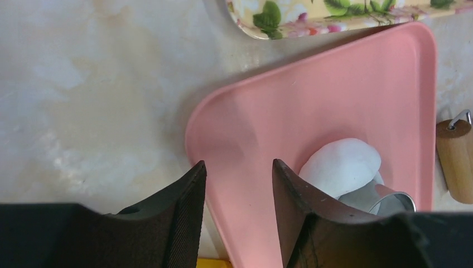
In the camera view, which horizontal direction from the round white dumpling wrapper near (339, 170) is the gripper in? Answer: left
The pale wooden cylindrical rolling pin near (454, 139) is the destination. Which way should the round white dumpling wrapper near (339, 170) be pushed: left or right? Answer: right
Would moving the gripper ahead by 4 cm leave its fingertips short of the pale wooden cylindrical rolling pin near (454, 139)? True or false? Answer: true
